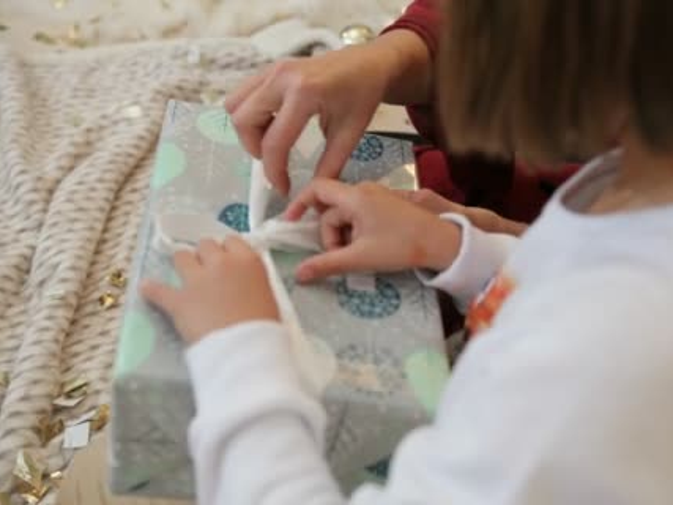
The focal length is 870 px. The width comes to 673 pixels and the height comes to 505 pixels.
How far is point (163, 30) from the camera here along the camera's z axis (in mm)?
1154

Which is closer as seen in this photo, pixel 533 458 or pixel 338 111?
pixel 533 458

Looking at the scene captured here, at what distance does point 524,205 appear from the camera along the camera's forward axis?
2.28ft

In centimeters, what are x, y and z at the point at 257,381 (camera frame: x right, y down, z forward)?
(-4, 6, 40)

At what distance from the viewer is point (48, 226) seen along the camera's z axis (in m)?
0.80

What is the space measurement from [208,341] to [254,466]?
0.06 metres

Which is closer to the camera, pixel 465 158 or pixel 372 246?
pixel 372 246

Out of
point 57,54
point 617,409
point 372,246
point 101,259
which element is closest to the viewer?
point 617,409

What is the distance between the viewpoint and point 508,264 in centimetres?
44

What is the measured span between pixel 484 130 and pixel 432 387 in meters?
0.15

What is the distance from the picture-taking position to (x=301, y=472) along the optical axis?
39cm

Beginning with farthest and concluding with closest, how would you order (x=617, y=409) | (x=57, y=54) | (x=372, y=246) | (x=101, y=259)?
(x=57, y=54) > (x=101, y=259) > (x=372, y=246) > (x=617, y=409)

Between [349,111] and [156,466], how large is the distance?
0.25 meters

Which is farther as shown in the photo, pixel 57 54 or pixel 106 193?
pixel 57 54

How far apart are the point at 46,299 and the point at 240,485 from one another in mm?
401

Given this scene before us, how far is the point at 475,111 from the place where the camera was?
0.37 m

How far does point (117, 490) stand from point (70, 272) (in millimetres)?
314

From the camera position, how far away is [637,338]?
0.31m

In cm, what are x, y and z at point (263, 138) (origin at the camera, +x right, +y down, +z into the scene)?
(-4, -7, 54)

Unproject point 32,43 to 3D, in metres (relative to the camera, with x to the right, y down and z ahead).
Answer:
(-0.39, -0.27, 1.13)

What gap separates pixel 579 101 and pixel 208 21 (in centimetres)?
92

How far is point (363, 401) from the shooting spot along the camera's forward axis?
1.43ft

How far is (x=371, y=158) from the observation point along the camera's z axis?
0.62m
